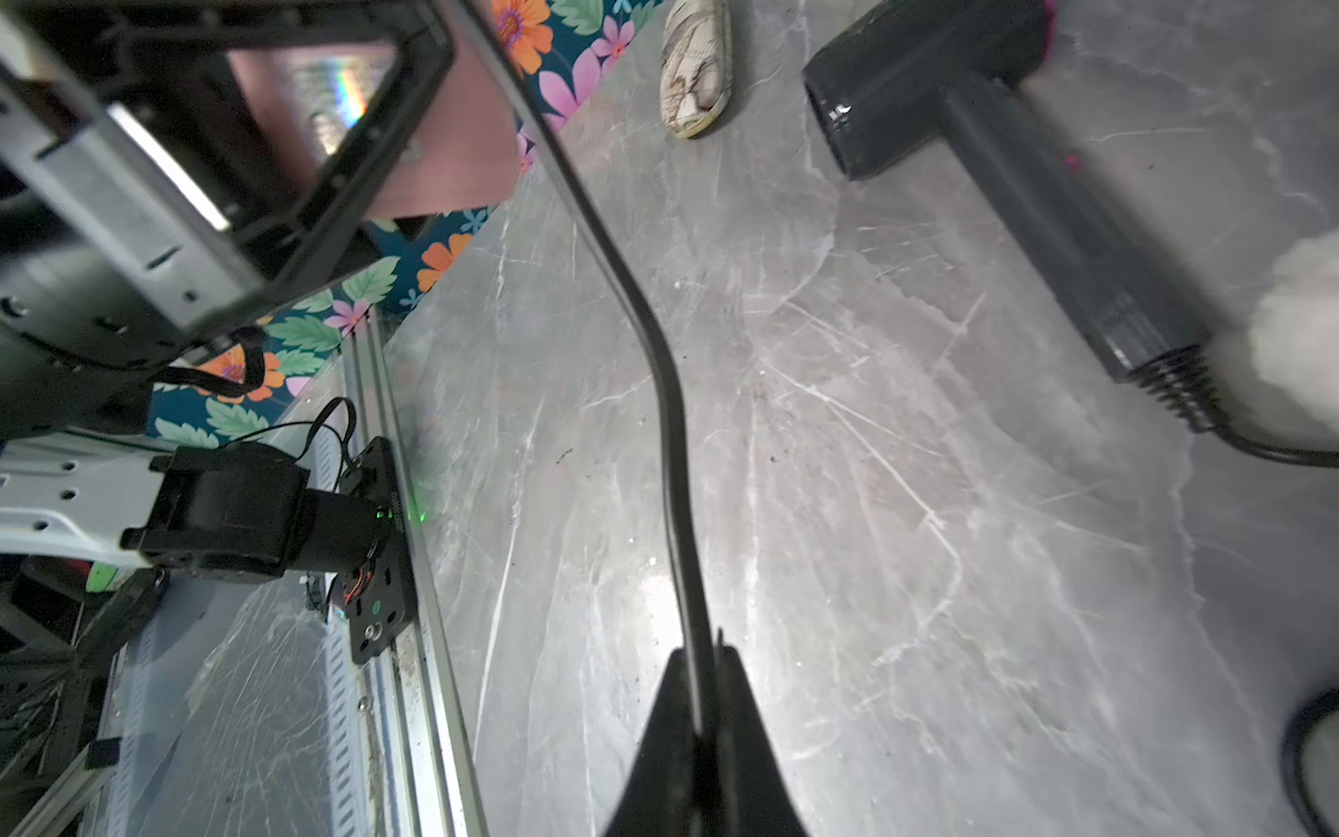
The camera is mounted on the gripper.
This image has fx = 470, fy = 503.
What's the physical length of the handle? Round it. Tell me briefly.
=> Around 16 centimeters, longest side.
Estimate the camera's range to the handle. Round it. Answer in a sentence.
=> I'd say 20 centimeters.
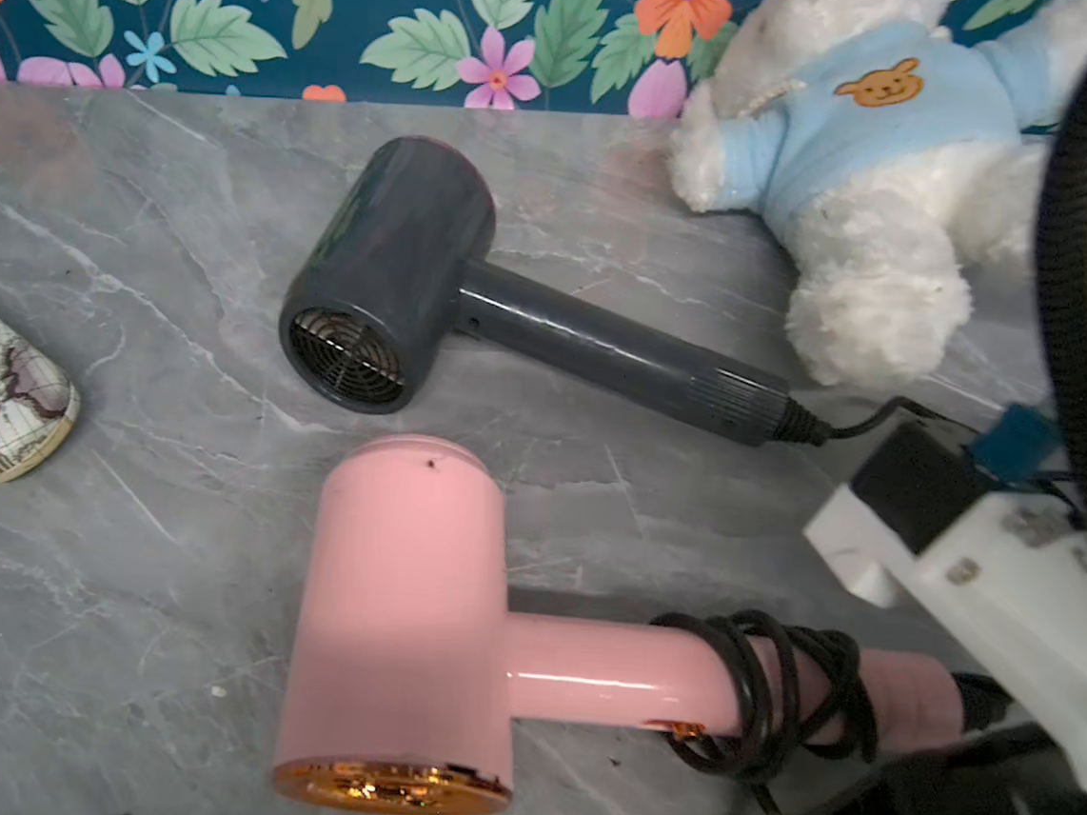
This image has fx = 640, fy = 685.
Estimate the camera's range to the handle near (670, 375). Round it. Answer in a sentence.
=> I'd say 31 centimeters.
